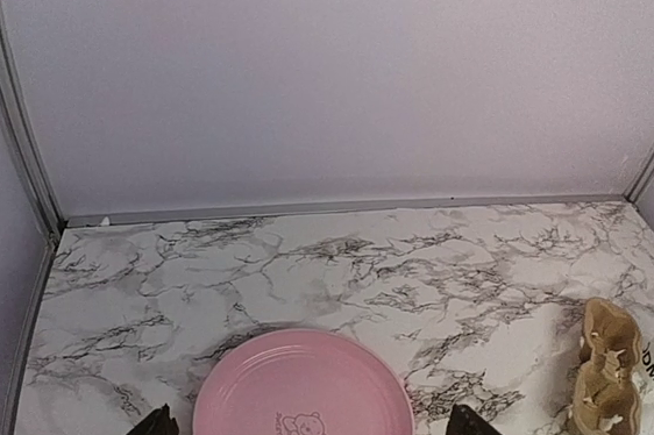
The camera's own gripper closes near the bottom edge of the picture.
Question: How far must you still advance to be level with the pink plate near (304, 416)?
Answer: About 17.5 centimetres

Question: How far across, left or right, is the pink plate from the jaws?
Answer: 0.5 centimetres left

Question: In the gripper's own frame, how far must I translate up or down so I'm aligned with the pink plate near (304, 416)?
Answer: 21.8 centimetres down

